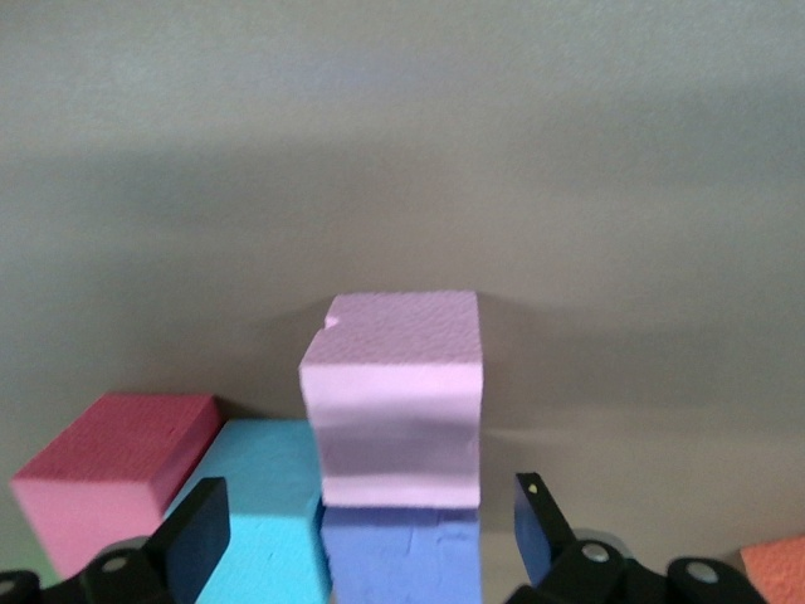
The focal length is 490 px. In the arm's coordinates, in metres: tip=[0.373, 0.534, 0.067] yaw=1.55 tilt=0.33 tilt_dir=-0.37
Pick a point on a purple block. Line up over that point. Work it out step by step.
Purple block: pixel (393, 554)
Going straight down, the gripper lands at: (378, 460)
Error right in the image ≈ 0.005 m
Error up in the image ≈ -0.047 m
Image right, in the arm's axes = (cos(yaw), sin(yaw)) = (cos(1.55), sin(1.55)) = (0.021, 1.000)
Image up, in the arm's axes = (-sin(yaw), cos(yaw)) = (-1.000, 0.021)
Move = error right × image right + error up × image up = 0.005 × (0.021, 1.000) + (-0.047) × (-1.000, 0.021) = (0.047, 0.004) m
New position = tip + move = (0.373, 0.534) + (0.047, 0.004) = (0.420, 0.538) m
Distance to move = √(0.047² + 0.004²) = 0.047 m
Already lined up (within 0.02 m)? 0.047 ≥ 0.02, so no
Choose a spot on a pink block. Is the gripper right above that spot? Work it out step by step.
Pink block: pixel (98, 487)
Going straight down, the gripper lands at: (378, 460)
Error right in the image ≈ -0.112 m
Error up in the image ≈ -0.022 m
Image right, in the arm's axes = (cos(yaw), sin(yaw)) = (cos(1.55), sin(1.55)) = (0.021, 1.000)
Image up, in the arm's axes = (-sin(yaw), cos(yaw)) = (-1.000, 0.021)
Move = error right × image right + error up × image up = -0.112 × (0.021, 1.000) + (-0.022) × (-1.000, 0.021) = (0.020, -0.112) m
New position = tip + move = (0.373, 0.534) + (0.020, -0.112) = (0.393, 0.422) m
Distance to move = √(0.020² + (-0.112)²) = 0.114 m
Lined up (within 0.02 m)? 0.114 ≥ 0.02, so no
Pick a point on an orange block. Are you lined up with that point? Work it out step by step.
Orange block: pixel (775, 565)
Going straight down, the gripper lands at: (378, 460)
Error right in the image ≈ 0.189 m
Error up in the image ≈ -0.097 m
Image right, in the arm's axes = (cos(yaw), sin(yaw)) = (cos(1.55), sin(1.55)) = (0.021, 1.000)
Image up, in the arm's axes = (-sin(yaw), cos(yaw)) = (-1.000, 0.021)
Move = error right × image right + error up × image up = 0.189 × (0.021, 1.000) + (-0.097) × (-1.000, 0.021) = (0.101, 0.187) m
New position = tip + move = (0.373, 0.534) + (0.101, 0.187) = (0.474, 0.721) m
Distance to move = √(0.101² + 0.187²) = 0.213 m
Lined up (within 0.02 m)? 0.213 ≥ 0.02, so no
